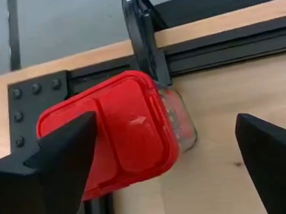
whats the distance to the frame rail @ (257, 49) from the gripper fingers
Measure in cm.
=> 8.9
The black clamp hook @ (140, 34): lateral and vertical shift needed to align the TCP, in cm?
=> left 0.9; up 2.9
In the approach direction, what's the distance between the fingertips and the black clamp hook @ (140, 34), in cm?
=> 6.7
